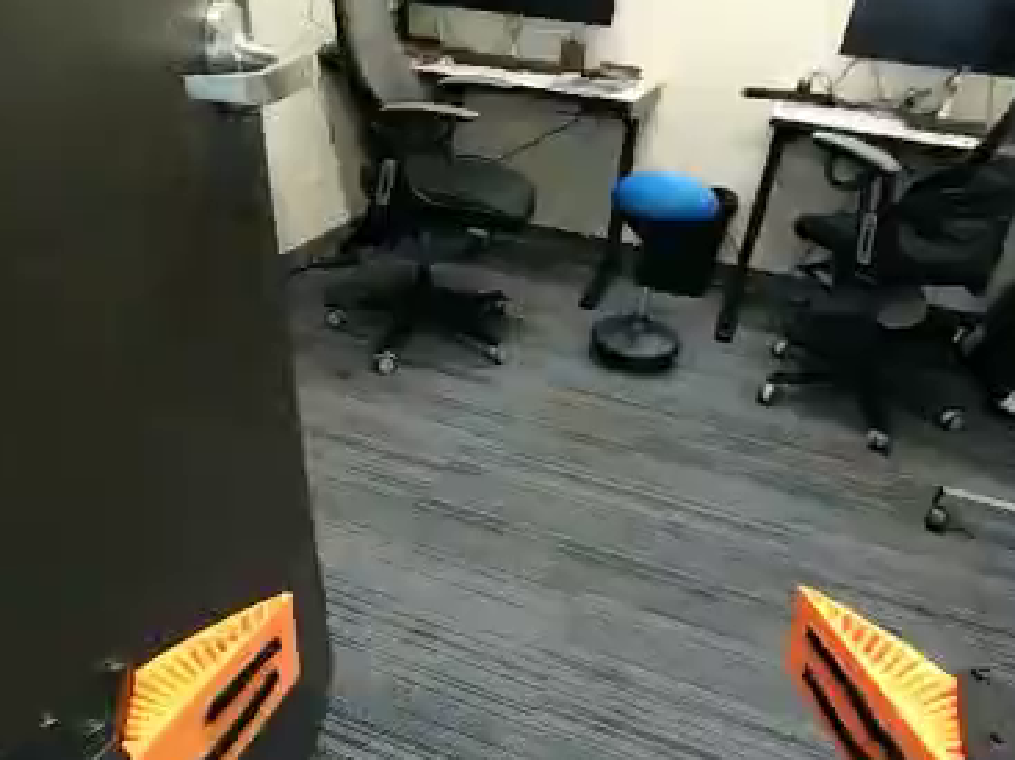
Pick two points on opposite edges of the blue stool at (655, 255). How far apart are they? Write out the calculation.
True size ≈ 62.0 cm
Endpoints: (616, 365), (684, 175)
Size in pixels = sqrt((684 - 616)^2 + (365 - 175)^2) = 202 px
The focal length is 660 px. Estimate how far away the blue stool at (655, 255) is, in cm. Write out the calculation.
Distance from the camera = focal length * true size / size in pixels = 660 * 62.0 / 202 = 202.6 cm
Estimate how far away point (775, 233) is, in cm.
276.6
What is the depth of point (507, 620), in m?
1.37
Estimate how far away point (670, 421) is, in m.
2.03
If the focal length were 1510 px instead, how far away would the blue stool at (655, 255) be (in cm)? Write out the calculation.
Distance from the camera = focal length * true size / size in pixels = 1510 * 62.0 / 202 = 463.5 cm
